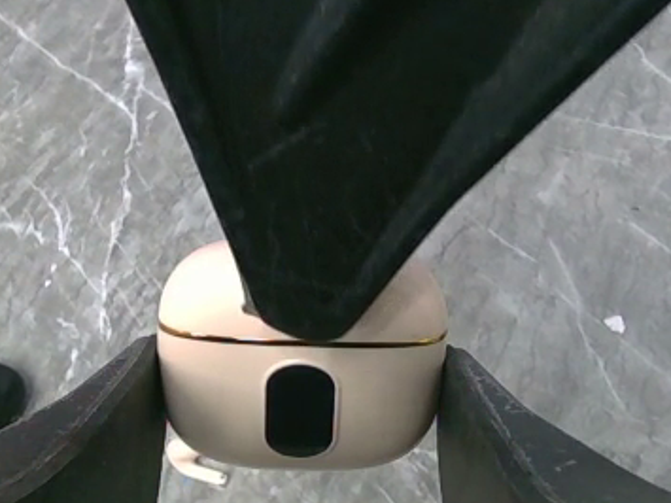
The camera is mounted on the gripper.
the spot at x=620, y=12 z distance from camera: 7 cm
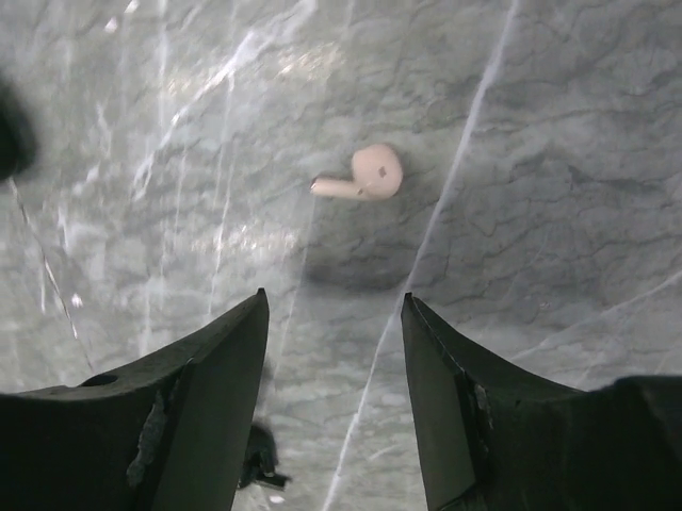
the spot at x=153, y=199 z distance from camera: 16 cm
